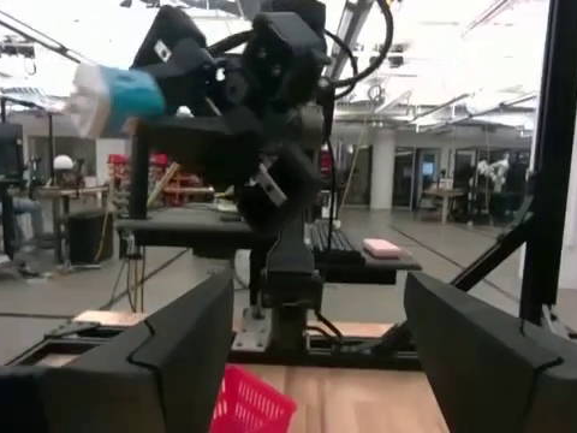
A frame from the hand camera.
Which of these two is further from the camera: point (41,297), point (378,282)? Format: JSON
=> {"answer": "point (41,297)"}
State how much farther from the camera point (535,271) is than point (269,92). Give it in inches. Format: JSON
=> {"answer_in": 10.2}
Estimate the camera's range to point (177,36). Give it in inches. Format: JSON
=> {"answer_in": 11.5}
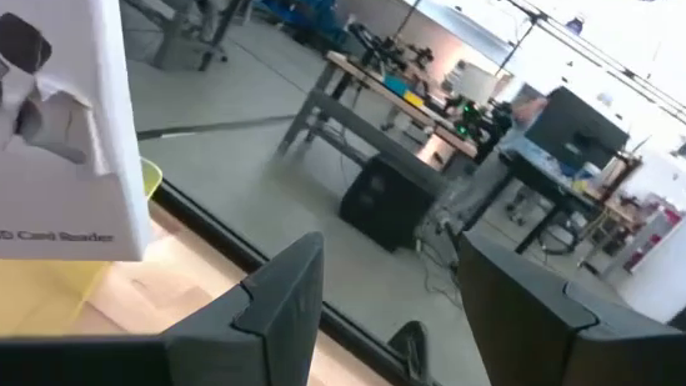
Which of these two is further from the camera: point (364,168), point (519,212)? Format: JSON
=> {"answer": "point (519,212)"}
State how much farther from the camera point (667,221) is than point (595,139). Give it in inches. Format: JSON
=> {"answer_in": 72.5}
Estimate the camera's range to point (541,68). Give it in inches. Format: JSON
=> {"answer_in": 143.1}
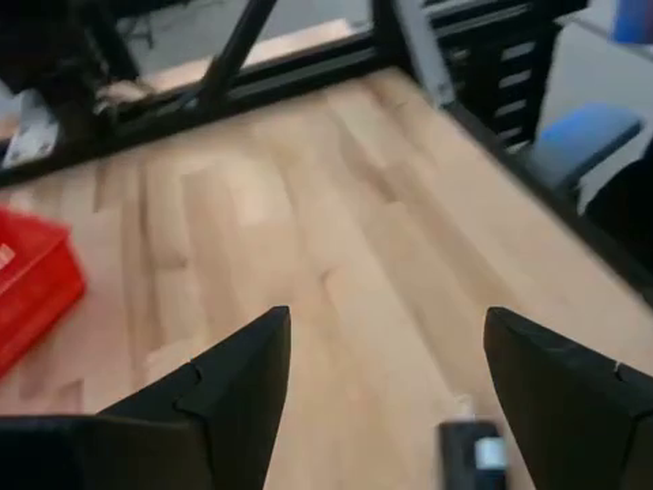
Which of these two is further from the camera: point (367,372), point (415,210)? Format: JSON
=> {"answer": "point (415,210)"}
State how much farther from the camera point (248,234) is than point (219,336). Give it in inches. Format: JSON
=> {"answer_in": 2.5}
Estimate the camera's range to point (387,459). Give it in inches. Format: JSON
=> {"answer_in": 9.4}
